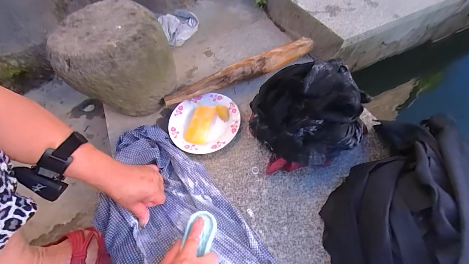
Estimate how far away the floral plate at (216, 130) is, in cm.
51.4
